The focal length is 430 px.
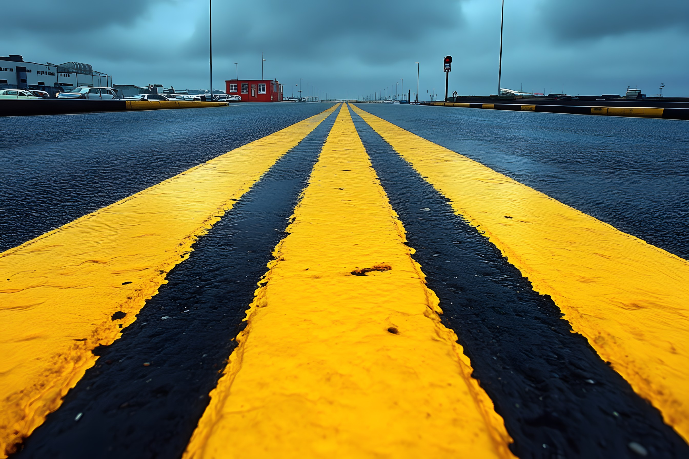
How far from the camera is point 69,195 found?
2643 millimetres

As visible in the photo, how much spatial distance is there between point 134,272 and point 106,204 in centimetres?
124

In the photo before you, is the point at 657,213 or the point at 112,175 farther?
the point at 112,175

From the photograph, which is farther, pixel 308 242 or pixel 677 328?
pixel 308 242

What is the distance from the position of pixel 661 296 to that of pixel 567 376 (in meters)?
0.57

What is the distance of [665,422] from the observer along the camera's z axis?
749 millimetres

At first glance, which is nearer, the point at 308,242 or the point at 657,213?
the point at 308,242

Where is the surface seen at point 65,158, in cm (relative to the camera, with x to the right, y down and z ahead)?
(-266, -67, 414)

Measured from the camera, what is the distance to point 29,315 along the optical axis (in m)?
1.10

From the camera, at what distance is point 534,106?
65.3ft

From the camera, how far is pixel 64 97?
82.2ft

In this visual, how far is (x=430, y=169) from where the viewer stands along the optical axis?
11.7ft

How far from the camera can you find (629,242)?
5.60 ft

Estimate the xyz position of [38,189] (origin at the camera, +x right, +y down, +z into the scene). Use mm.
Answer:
(-1948, -252, 2771)

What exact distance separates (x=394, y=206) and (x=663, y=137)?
21.4 ft

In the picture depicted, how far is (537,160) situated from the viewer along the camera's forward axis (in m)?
4.23

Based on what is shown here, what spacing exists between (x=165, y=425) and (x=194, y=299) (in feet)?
1.57

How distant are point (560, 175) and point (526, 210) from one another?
153 cm

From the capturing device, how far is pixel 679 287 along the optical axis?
1.27 metres

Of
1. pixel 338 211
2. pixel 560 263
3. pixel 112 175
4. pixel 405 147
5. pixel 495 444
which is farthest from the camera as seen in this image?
pixel 405 147

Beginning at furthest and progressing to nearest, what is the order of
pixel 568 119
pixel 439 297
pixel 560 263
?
pixel 568 119 > pixel 560 263 > pixel 439 297

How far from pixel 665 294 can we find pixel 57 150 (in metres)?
5.46

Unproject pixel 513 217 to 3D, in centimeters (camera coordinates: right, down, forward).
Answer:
(80, -6, 205)
